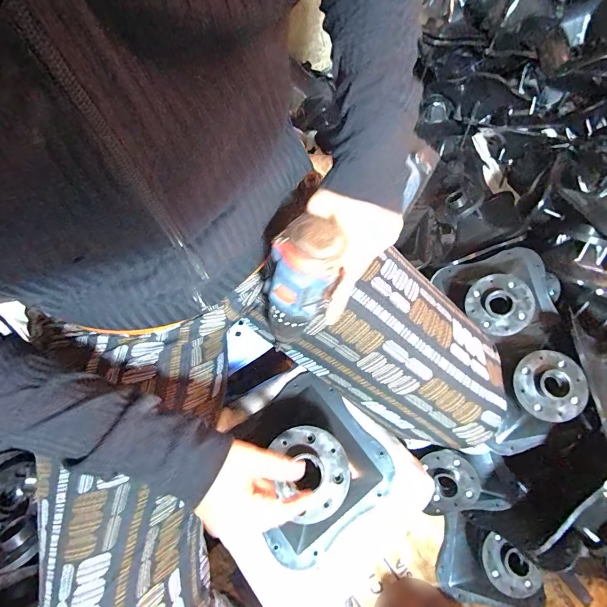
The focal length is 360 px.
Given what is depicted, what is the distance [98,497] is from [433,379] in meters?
0.359

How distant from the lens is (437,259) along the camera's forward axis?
76.8 cm

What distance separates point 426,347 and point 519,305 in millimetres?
271

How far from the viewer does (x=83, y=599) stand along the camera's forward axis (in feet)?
1.068

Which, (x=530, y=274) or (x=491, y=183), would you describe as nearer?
(x=530, y=274)

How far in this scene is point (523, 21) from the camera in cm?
79.9

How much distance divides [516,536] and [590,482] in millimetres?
149

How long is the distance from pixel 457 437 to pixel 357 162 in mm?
316

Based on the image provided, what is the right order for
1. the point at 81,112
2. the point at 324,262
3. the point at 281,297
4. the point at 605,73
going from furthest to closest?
the point at 605,73 > the point at 281,297 > the point at 324,262 > the point at 81,112

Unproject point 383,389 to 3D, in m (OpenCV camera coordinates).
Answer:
(0.091, 0.098, 0.408)

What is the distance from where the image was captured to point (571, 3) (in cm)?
86.2

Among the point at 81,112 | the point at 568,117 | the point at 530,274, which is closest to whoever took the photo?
the point at 81,112

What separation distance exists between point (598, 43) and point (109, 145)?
1172 mm

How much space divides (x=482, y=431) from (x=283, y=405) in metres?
0.241

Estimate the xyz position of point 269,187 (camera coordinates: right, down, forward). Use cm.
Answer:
(-3.0, -10.3, 31.8)

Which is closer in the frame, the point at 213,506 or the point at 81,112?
the point at 81,112

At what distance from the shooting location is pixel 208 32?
6.70 inches

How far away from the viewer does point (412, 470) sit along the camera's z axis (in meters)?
0.491

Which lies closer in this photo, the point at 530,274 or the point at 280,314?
the point at 280,314

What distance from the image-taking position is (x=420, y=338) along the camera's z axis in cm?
39.3

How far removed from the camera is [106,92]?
0.542ft

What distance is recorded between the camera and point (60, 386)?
0.307 metres

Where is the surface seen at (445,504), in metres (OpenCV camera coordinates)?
(0.233, 0.330, 0.586)
